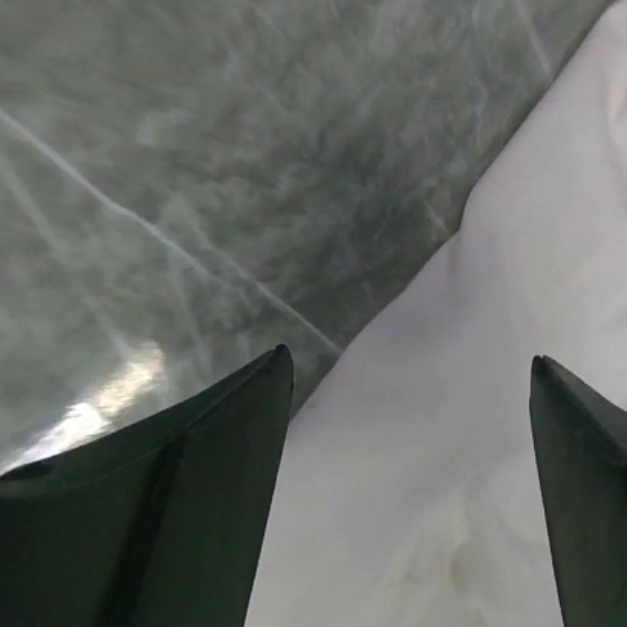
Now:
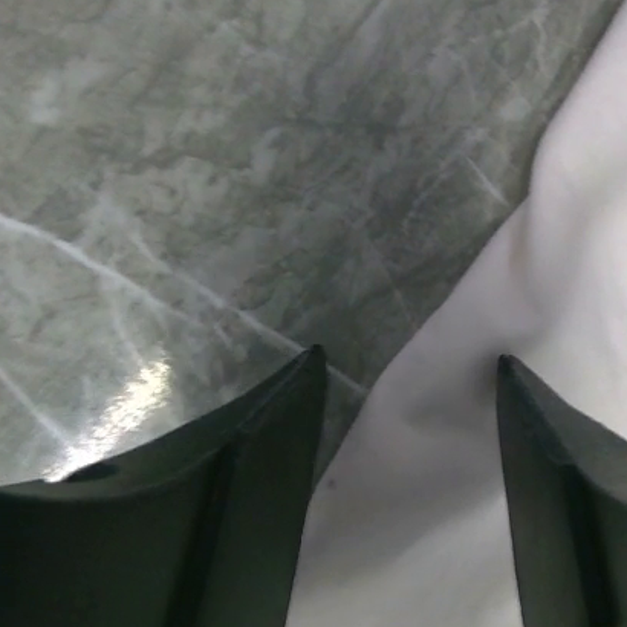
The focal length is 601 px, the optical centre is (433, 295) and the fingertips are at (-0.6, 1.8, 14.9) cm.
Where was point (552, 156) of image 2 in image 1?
[479, 202]
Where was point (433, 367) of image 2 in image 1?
[386, 337]
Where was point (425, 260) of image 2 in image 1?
[387, 263]
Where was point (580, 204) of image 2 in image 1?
[495, 236]
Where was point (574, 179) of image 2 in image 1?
[492, 219]
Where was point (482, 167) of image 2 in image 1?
[431, 204]
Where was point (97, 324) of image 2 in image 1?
[161, 280]
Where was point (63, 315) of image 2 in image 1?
[140, 271]
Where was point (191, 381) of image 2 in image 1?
[218, 326]
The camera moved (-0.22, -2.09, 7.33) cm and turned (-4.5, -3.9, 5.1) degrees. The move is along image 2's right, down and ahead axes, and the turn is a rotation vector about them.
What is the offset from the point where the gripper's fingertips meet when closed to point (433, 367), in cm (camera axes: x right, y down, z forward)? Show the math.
In image 1: (386, 337)
Lens distortion: small
With the camera's turn undone = (386, 337) rotated by (4.5, 3.9, -5.1) degrees = (429, 292)
Parallax in y = 292 - 367 = -75 px
Pixels from centre = 292 - 295 = -3 px
Depth = (focal length × move down - pixels from centre × move ahead) / parallax = (601 × (-2.09) - (-3) × 7.33) / (-75) = (-1256.09 - (-21.99)) / (-75) = -1234.1 / (-75) = 16.5 cm
Right of the camera = (x - centre x) × depth / focal length = (433 - 433) × 16.5 / 601 = 0.0 cm
Down from the camera = (y - centre y) × depth / focal length = (367 - 295) × 16.5 / 601 = 2.0 cm
Offset = (right, down, depth) - fingertips = (0.0, 2.0, 16.5) - (-0.6, 1.8, 14.9) = (0.6, 0.2, 1.6) cm
Between the fingers? maybe
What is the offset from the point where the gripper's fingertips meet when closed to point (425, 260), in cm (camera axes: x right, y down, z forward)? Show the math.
In image 1: (387, 263)
Lens distortion: small
With the camera's turn undone = (387, 263) rotated by (4.5, 3.9, -5.1) degrees = (423, 218)
Parallax in y = 218 - 260 = -42 px
Pixels from centre = 218 - 295 = -77 px
Depth = (focal length × move down - pixels from centre × move ahead) / parallax = (601 × (-2.09) - (-77) × 7.33) / (-42) = (-1256.09 - (-564.41)) / (-42) = -691.68 / (-42) = 16.5 cm
Right of the camera = (x - centre x) × depth / focal length = (425 - 433) × 16.5 / 601 = -0.2 cm
Down from the camera = (y - centre y) × depth / focal length = (260 - 295) × 16.5 / 601 = -1.0 cm
Offset = (right, down, depth) - fingertips = (-0.2, -1.0, 16.5) - (-0.6, 1.8, 14.9) = (0.4, -2.8, 1.6) cm
Between the fingers? no
